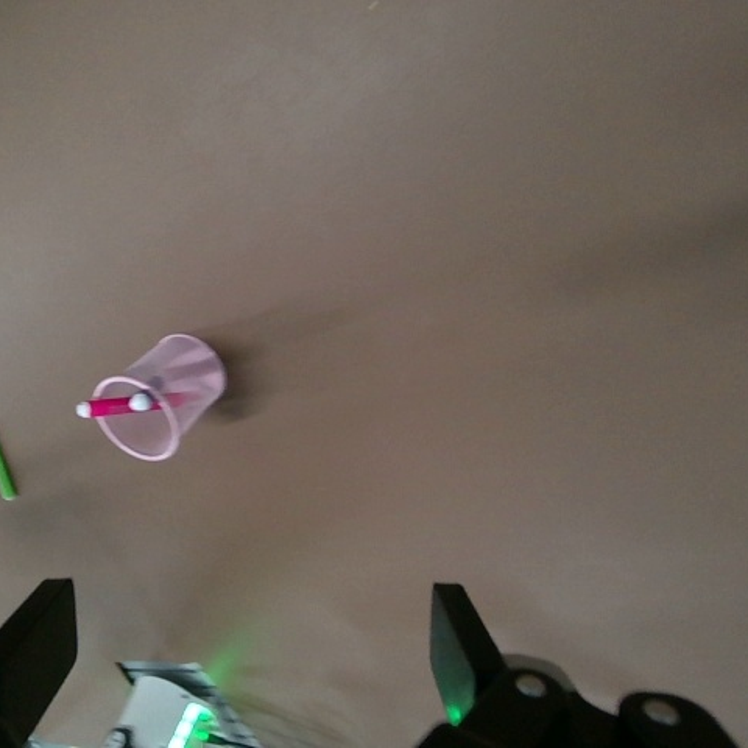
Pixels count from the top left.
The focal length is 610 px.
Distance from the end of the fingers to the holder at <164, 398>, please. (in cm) approx. 38.4 centimeters
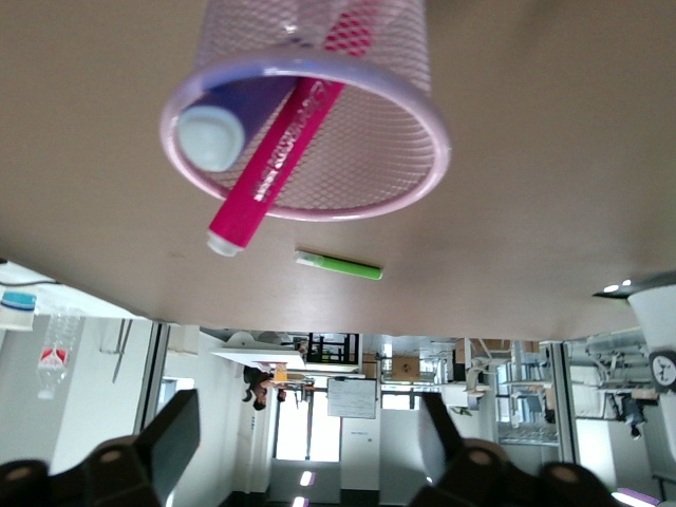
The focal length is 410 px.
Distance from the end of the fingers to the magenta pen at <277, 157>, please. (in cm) approx. 9.7 centimeters
